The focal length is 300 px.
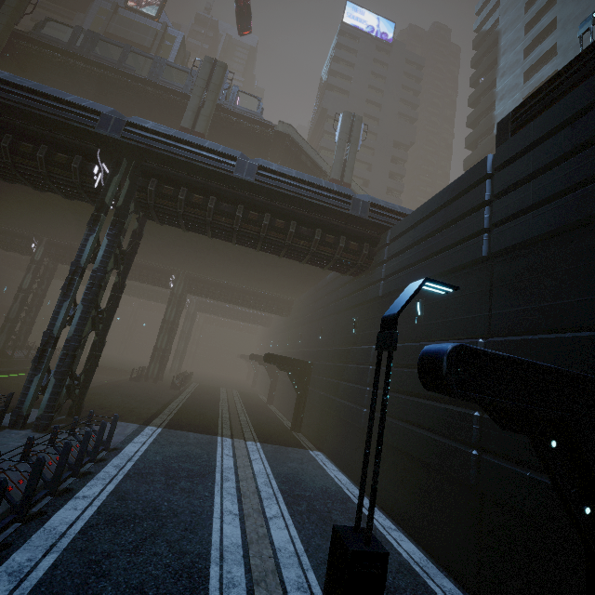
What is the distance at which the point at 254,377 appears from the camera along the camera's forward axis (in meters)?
49.7

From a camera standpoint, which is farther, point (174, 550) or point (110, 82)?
point (110, 82)

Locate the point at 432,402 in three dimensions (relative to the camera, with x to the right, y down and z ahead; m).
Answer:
(4.21, 3.25, 9.25)

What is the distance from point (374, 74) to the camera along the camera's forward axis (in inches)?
2057

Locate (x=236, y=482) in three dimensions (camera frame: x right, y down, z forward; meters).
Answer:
(-2.15, 6.52, 10.51)

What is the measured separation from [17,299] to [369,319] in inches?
1325

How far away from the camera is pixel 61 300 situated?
12234mm

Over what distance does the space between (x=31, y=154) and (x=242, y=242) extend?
9590 millimetres

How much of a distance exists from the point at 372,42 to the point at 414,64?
882 cm

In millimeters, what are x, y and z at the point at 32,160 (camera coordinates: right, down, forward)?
(-11438, -5909, 12820)

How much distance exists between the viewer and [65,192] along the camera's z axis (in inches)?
568

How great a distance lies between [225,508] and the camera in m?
8.49

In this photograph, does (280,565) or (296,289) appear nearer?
(280,565)

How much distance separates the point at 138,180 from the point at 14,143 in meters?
4.97

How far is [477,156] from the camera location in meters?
31.7

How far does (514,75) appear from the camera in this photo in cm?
2925

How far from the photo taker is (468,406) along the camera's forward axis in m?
8.12

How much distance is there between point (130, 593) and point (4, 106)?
56.1 ft

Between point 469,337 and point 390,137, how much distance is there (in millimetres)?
50752

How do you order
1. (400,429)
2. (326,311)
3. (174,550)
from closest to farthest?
(174,550), (400,429), (326,311)

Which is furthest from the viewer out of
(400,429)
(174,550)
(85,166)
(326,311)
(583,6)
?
(583,6)

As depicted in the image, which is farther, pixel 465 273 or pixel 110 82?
pixel 110 82

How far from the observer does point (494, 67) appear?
3334 centimetres
